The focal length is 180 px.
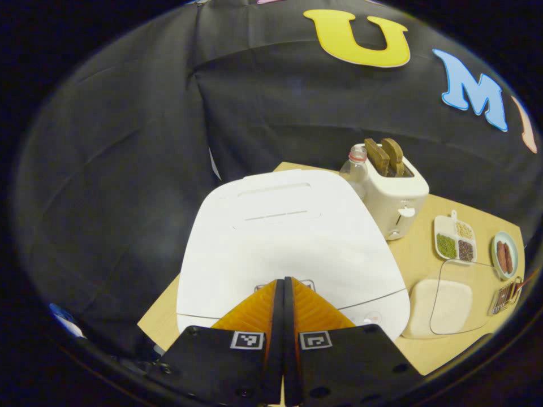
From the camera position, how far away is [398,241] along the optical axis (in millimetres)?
358

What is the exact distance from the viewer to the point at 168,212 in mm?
712

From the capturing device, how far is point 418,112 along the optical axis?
366mm

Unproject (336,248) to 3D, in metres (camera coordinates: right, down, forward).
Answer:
(0.069, 0.054, 0.177)

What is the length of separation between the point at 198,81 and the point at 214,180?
22.51 inches

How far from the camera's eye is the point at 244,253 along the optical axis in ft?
0.639

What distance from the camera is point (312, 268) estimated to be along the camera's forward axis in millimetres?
165

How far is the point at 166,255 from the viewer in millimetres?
743

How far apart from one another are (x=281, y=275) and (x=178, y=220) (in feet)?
2.452

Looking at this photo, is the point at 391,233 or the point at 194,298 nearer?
the point at 194,298

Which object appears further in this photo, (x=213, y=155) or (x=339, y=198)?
(x=213, y=155)

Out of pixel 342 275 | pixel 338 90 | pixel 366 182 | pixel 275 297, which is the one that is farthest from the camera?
pixel 338 90

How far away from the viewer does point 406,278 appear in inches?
11.02

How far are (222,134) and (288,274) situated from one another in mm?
771

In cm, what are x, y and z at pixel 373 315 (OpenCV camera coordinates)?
(8.6, 11.0, 10.9)

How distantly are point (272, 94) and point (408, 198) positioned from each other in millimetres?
584

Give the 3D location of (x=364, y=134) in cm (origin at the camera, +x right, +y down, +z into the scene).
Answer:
(31.6, -27.5, 52.2)

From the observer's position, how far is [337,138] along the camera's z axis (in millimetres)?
574

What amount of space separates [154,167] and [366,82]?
2.756 feet

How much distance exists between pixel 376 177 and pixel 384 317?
286 mm

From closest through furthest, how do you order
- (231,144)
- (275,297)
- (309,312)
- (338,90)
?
(309,312) → (275,297) → (338,90) → (231,144)

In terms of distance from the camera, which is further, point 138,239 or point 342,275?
point 138,239

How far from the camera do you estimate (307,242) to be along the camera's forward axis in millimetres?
192
